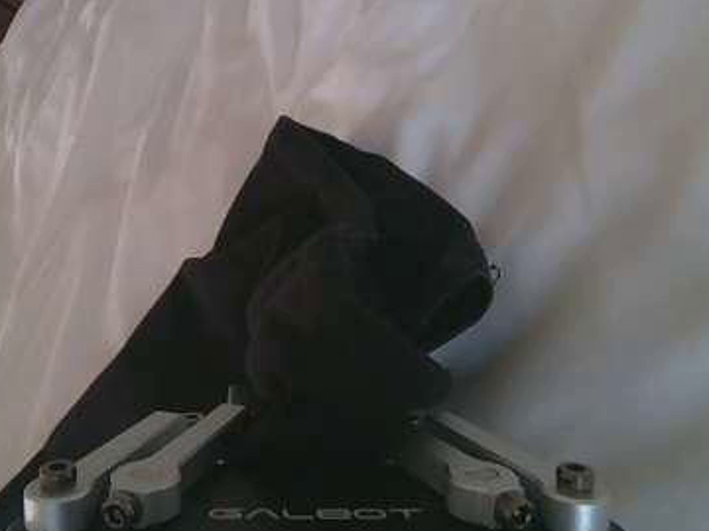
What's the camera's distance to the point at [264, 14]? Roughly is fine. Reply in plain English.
41 cm from the camera.

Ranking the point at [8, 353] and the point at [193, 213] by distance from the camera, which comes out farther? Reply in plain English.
the point at [8, 353]

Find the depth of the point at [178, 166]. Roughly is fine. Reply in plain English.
Roughly 40 cm.

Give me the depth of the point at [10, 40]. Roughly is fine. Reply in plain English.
131 cm, roughly.

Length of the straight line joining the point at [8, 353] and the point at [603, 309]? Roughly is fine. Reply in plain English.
Estimated: 35 cm.

